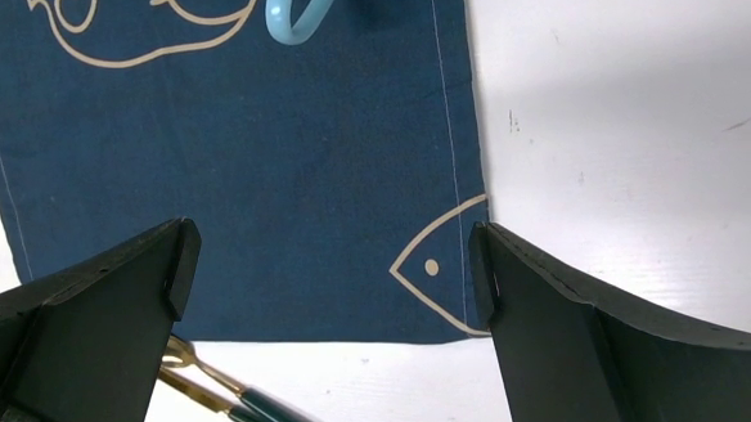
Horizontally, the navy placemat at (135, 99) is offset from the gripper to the left.
